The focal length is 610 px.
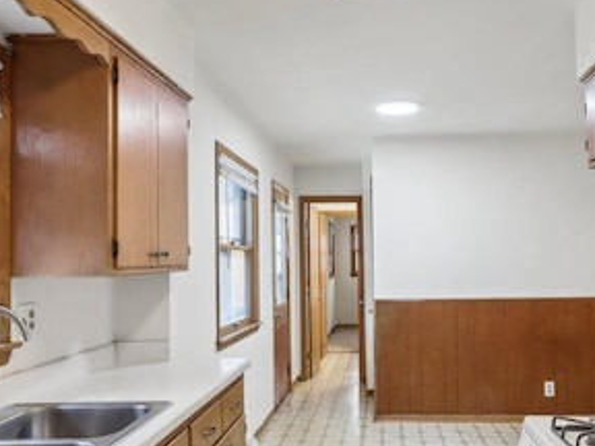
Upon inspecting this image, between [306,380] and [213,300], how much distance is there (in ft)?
10.9

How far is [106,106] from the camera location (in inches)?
85.4

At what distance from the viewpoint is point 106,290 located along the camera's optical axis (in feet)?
9.39

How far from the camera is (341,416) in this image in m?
5.27

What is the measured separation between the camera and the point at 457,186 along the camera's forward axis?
5187mm

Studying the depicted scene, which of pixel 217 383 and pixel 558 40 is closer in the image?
pixel 217 383

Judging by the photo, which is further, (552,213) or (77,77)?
(552,213)

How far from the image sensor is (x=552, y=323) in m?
4.95

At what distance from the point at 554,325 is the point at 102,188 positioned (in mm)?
4091

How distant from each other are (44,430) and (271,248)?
3589 mm

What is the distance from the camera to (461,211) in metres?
5.17

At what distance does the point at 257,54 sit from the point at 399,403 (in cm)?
318

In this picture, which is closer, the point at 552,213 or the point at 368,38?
the point at 368,38

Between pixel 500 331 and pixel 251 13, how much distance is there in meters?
3.48

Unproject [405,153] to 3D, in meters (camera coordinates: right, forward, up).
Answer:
(0.95, 5.27, 0.59)

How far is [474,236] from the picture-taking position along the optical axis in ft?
16.8

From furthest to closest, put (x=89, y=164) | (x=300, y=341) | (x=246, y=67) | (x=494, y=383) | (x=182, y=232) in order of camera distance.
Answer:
1. (x=300, y=341)
2. (x=494, y=383)
3. (x=246, y=67)
4. (x=182, y=232)
5. (x=89, y=164)

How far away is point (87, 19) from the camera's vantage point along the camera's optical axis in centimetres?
201

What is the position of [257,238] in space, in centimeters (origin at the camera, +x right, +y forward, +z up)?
(-31, 501, -13)

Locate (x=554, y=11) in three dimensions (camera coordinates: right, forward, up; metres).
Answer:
(1.14, 2.66, 0.93)

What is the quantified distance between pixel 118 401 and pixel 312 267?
5.43 metres

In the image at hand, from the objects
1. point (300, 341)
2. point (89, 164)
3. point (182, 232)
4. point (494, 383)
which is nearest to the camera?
point (89, 164)

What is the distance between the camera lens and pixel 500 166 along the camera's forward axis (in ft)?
16.9
